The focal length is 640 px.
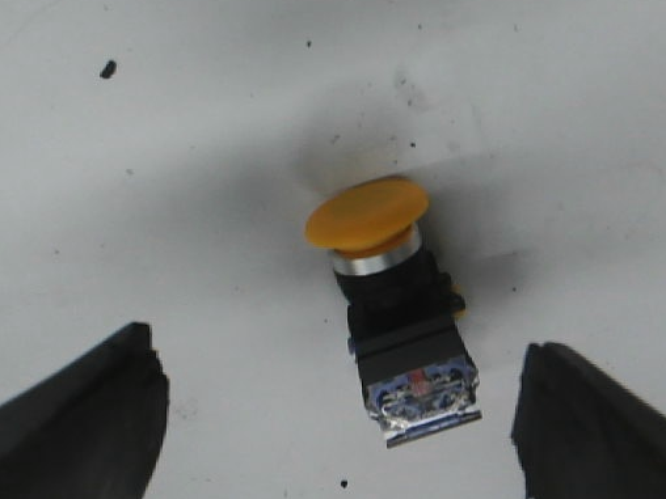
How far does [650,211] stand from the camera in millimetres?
212

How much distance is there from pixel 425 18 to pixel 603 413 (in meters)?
0.141

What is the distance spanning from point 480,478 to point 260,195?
0.428ft

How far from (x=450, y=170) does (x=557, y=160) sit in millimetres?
35

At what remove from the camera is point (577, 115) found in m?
0.203

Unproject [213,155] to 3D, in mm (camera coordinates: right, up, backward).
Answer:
(-37, 30, -202)

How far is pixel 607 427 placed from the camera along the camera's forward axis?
0.086m

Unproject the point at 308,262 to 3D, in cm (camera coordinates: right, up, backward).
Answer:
(-0.8, -0.4, -21.2)

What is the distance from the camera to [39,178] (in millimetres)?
202

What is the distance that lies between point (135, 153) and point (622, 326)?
172mm

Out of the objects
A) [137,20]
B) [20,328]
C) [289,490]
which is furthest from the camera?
[289,490]

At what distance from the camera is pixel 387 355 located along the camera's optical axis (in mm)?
190

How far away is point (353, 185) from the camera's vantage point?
0.677 feet

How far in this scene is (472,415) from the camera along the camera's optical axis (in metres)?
0.198

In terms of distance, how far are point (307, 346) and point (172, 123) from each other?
0.085 metres

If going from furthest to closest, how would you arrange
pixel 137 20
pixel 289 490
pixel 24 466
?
pixel 289 490
pixel 137 20
pixel 24 466

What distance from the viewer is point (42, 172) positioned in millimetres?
201

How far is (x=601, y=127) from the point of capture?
0.669ft

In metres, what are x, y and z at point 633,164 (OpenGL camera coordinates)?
(0.098, 0.028, -0.207)

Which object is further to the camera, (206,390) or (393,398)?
(206,390)

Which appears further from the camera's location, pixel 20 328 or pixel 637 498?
pixel 20 328

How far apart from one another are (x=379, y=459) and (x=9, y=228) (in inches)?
5.72

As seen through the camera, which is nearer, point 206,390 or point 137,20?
point 137,20
